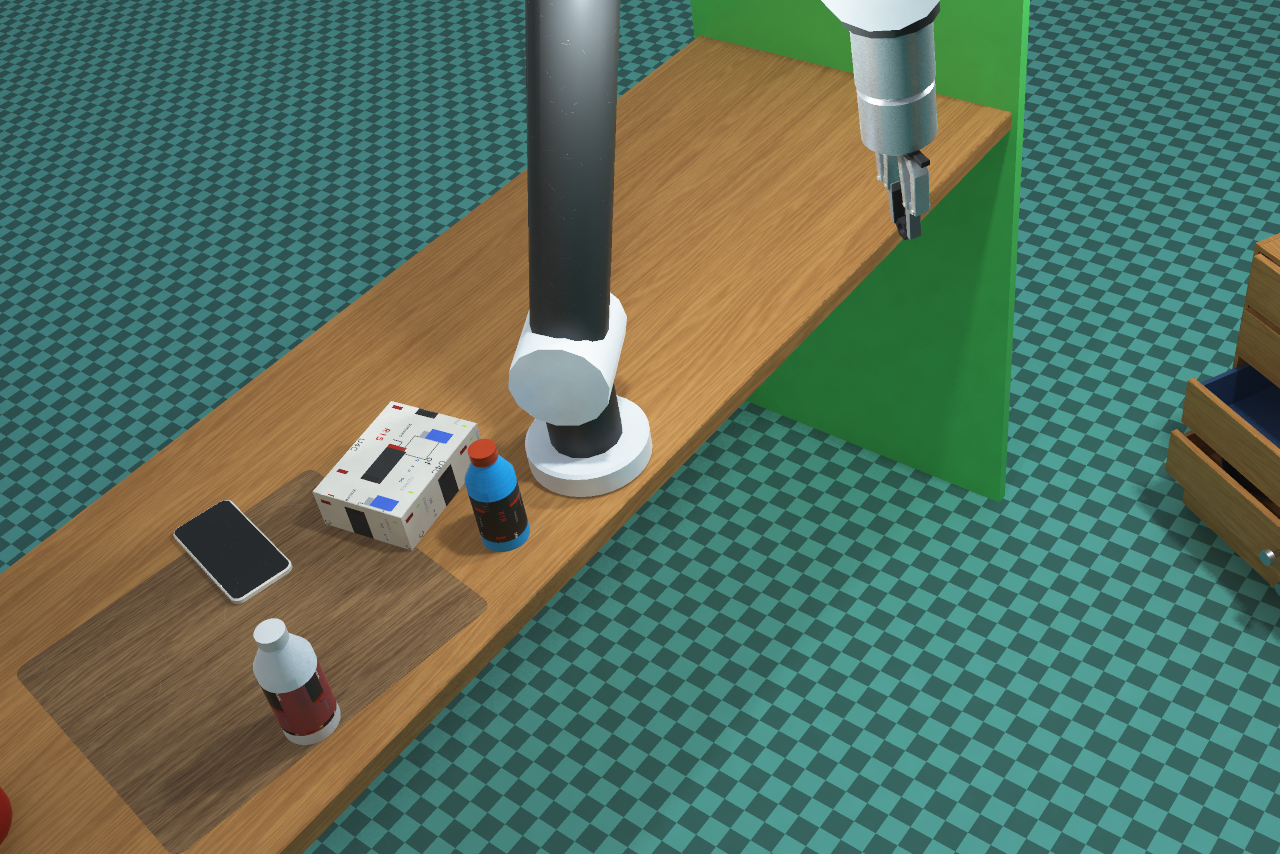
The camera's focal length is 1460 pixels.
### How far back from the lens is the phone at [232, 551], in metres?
1.63 m

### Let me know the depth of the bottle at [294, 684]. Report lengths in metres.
1.37 m

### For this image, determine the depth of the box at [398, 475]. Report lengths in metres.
1.62 m

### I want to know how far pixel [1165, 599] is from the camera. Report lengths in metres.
2.42 m

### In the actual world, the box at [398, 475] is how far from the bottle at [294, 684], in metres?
0.32 m

